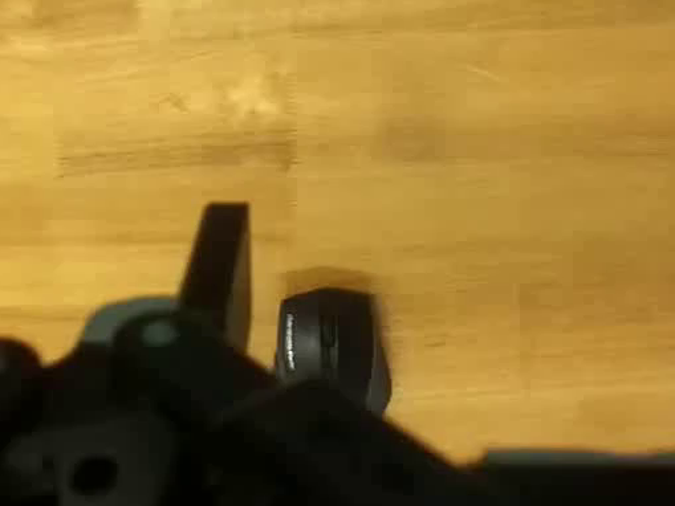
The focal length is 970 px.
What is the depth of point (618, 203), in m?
0.561
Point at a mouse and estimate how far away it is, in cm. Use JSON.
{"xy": [326, 318], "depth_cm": 54.6}
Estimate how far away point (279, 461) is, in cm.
8.7
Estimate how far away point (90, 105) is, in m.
0.540
